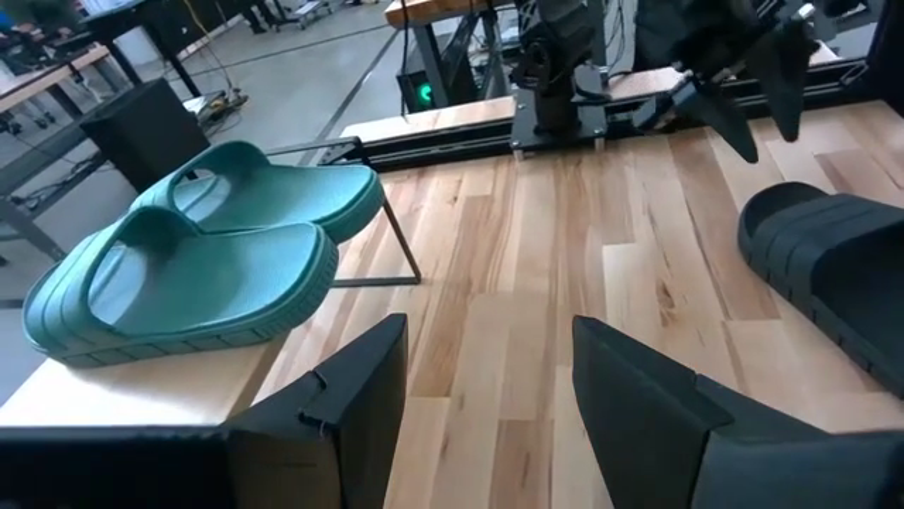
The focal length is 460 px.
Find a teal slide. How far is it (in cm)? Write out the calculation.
Position in the image: (164, 289)
Edges: (27, 299), (337, 255)
Size in the image = √((337 − 27)² + (299 − 255)²) = 313 px
Physical size ≈ 21.6 cm
Distance = focal length × physical size ÷ size in the image = 460 × 21.6 ÷ 313 = 31.7 cm
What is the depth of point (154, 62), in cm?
407.2
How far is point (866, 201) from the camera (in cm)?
36.0
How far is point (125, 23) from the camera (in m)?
3.528
